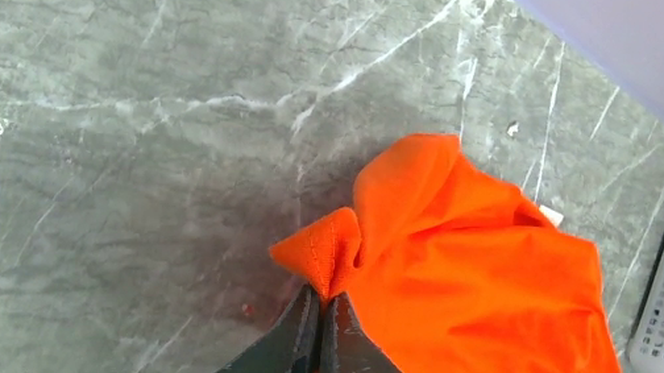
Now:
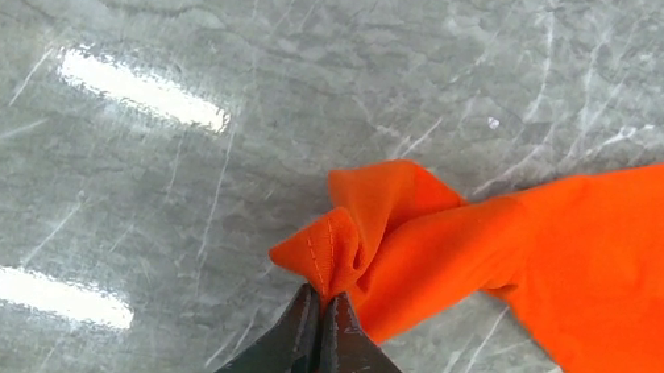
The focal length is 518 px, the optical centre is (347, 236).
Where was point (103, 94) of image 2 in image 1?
out of view
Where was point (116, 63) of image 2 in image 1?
out of view
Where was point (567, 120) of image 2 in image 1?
hidden
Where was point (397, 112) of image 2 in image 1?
[141, 321]
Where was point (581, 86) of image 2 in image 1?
hidden
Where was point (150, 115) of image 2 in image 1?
out of view
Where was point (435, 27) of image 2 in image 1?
[174, 233]
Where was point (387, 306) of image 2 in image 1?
out of view
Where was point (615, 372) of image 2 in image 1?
out of view
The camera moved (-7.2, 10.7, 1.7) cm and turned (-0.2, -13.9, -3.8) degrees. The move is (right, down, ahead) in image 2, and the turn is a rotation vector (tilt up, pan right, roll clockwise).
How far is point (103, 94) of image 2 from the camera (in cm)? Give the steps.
In image 1: out of view, so can't triangulate
Estimated depth ≈ 23.5 cm
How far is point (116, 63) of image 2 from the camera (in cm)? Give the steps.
In image 1: out of view, so can't triangulate
Estimated depth ≈ 23.4 cm
